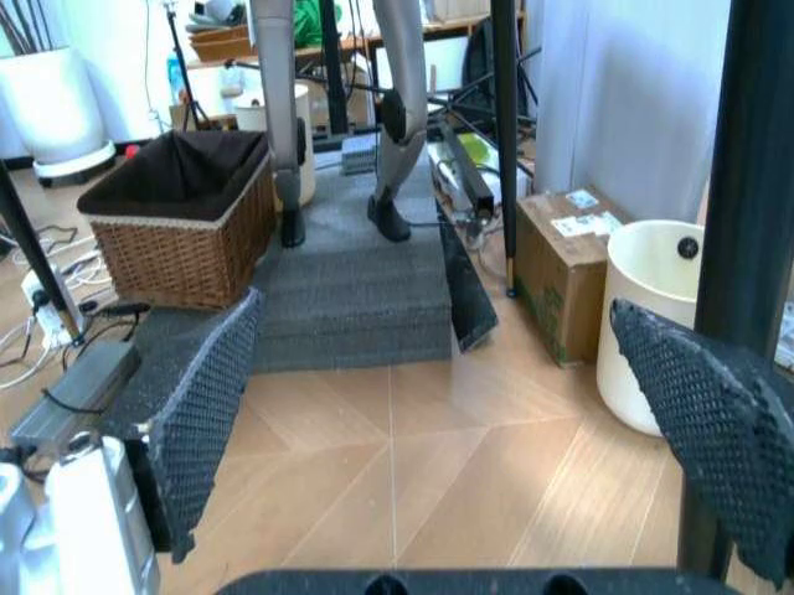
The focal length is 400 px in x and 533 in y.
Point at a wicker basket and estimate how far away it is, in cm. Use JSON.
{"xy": [186, 210], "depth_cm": 91.3}
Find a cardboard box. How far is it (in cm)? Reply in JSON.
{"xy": [563, 267], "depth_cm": 85.0}
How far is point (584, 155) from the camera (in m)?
1.107
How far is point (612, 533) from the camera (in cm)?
65.7
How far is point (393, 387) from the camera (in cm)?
93.3
